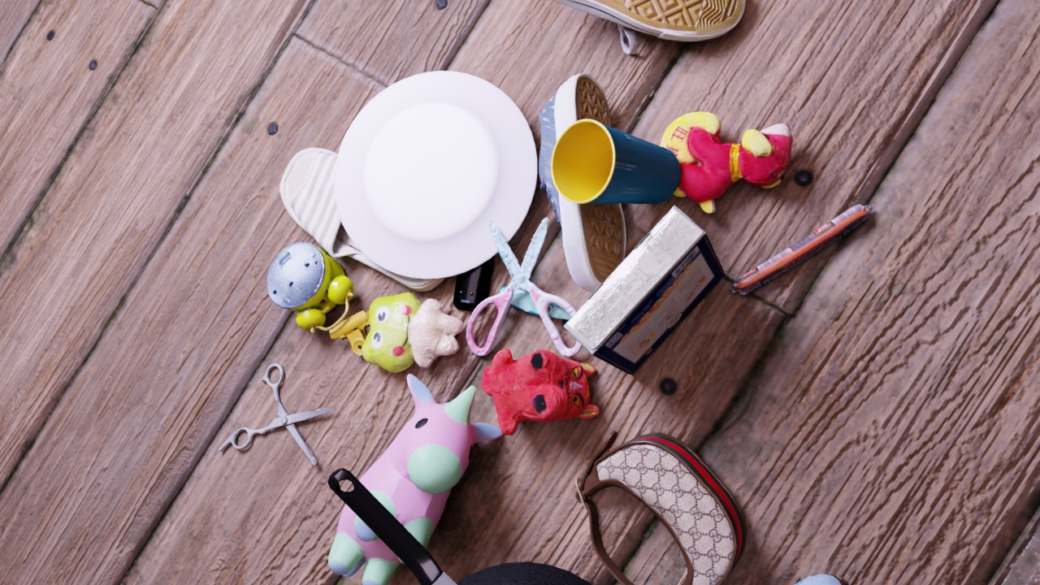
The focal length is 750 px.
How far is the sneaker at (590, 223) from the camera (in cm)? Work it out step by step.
Opposite edges: (565, 81), (594, 290)
Real size parallel to the image plane ~ 22.5 cm
Size in the image = sqrt((594 - 565)**2 + (290 - 81)**2) = 211 px
Depth = focal length * real size / size in the image = 750 * 22.5 / 211 = 80.0 cm
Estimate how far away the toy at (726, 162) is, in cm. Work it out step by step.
Opposite edges: (660, 145), (792, 145)
Real size parallel to the image plane ~ 13.3 cm
Size in the image = 792 - 660 = 132 px
Depth = focal length * real size / size in the image = 750 * 13.3 / 132 = 75.6 cm
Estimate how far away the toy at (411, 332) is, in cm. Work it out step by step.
Opposite edges: (360, 346), (459, 346)
Real size parallel to the image plane ~ 11.1 cm
Size in the image = 459 - 360 = 99 px
Depth = focal length * real size / size in the image = 750 * 11.1 / 99 = 84.1 cm
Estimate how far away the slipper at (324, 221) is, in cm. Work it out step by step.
Opposite edges: (303, 149), (423, 291)
Real size parallel to the image plane ~ 22.4 cm
Size in the image = sqrt((423 - 303)**2 + (291 - 149)**2) = 186 px
Depth = focal length * real size / size in the image = 750 * 22.4 / 186 = 90.3 cm
